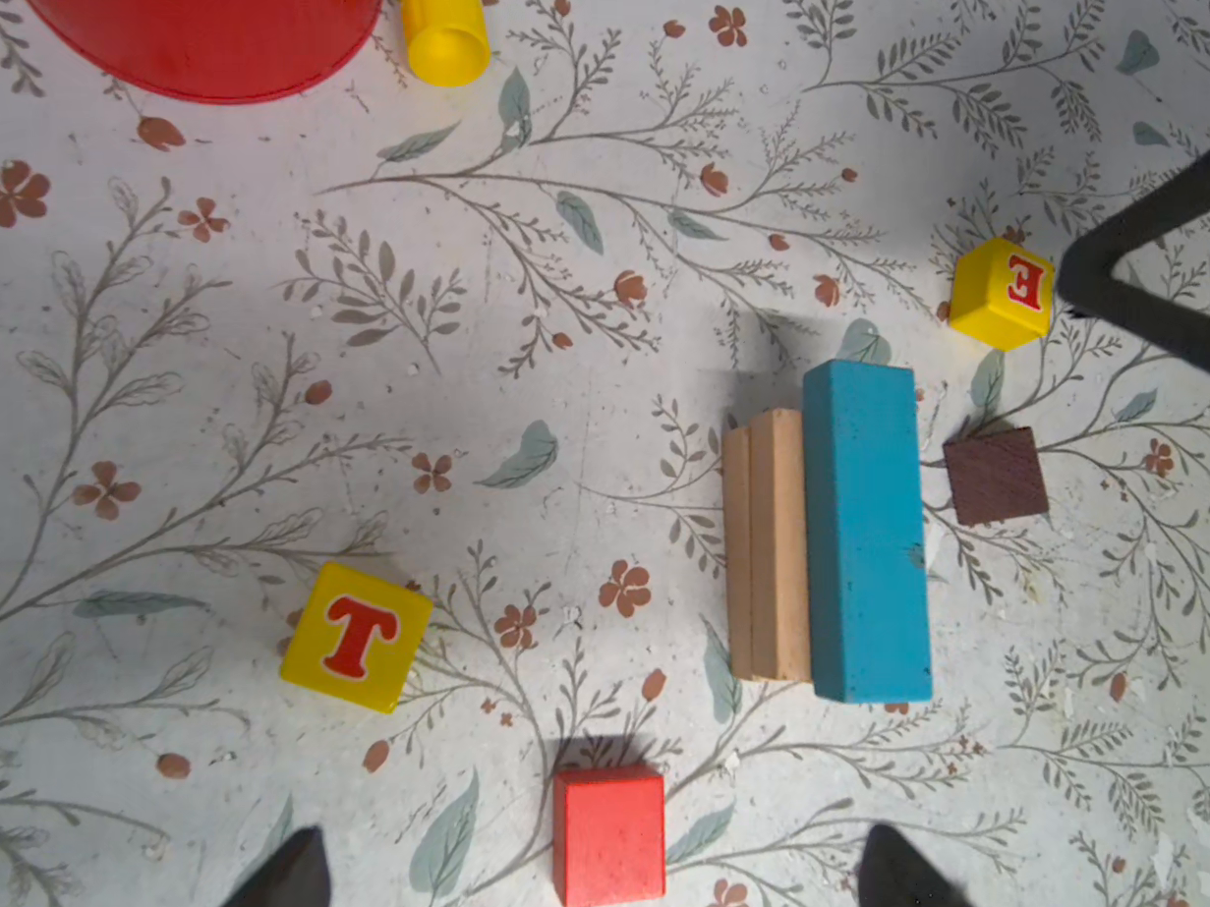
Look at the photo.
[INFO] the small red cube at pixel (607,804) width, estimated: 31 mm.
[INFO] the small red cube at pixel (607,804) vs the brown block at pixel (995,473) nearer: The small red cube.
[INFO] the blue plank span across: 33 mm.
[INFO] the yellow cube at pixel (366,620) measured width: 29 mm.
